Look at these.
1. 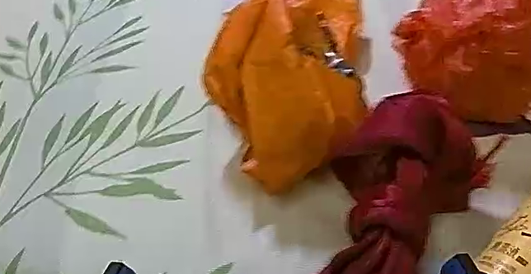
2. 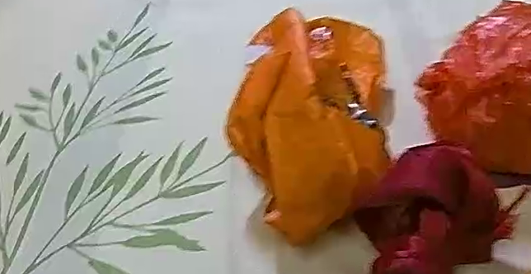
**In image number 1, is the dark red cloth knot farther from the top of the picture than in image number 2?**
no

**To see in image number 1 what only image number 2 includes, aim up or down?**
up

